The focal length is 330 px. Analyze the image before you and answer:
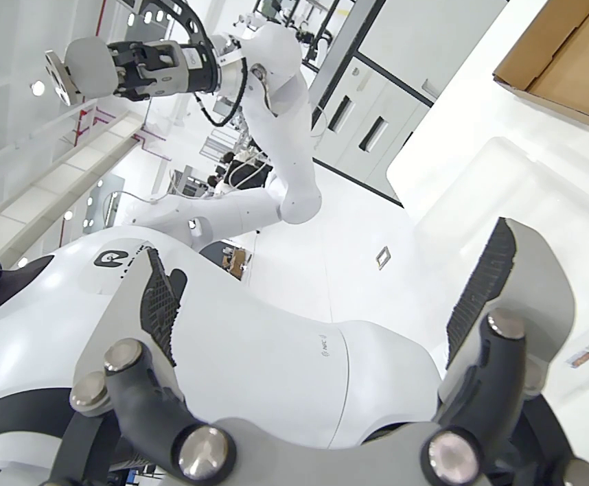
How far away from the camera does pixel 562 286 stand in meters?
0.07

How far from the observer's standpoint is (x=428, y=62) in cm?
92.1

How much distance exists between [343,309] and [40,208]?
450.0cm

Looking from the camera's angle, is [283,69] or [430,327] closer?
[283,69]

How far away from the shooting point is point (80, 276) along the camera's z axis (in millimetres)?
384

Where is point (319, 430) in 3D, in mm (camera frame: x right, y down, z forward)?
(28, 241, 421)

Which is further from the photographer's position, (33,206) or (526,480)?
(33,206)

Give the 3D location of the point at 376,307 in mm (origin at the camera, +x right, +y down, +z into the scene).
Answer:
(426, 365, 1783)

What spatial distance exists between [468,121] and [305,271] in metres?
2.44

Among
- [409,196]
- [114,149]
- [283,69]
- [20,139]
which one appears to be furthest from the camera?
[114,149]

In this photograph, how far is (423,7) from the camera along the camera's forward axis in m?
0.84

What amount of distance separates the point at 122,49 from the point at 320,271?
243.8 cm

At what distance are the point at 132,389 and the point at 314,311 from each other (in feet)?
8.28

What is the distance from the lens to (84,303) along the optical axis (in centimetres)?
36.2

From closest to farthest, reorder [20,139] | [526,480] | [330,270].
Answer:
[526,480] < [330,270] < [20,139]

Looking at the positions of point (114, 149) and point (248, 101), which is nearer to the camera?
point (248, 101)

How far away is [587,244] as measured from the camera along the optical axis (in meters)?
0.35

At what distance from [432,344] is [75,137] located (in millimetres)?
6180

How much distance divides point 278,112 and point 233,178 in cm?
334.7

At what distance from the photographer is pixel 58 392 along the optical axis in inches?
12.83

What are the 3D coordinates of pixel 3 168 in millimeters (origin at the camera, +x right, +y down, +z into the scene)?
(-3692, -938, 4375)

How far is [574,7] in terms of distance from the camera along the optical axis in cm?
44.7

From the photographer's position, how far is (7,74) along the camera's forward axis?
3.82 meters
